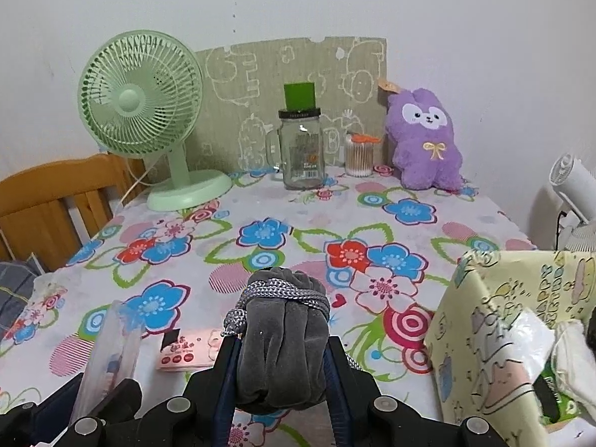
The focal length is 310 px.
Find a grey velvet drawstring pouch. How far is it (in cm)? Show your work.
Pixel: (284, 341)
Edges: (242, 341), (326, 341)
Size in the image = 326 − 242 = 84 px
Real size ≈ 3.1 cm
Distance from the camera = focal length × real size ÷ size in the image = 310 × 3.1 ÷ 84 = 11.4 cm
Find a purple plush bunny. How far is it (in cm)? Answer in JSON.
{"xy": [426, 158], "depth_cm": 46.8}
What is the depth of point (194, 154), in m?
0.645
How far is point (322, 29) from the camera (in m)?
0.471
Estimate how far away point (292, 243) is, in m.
0.382
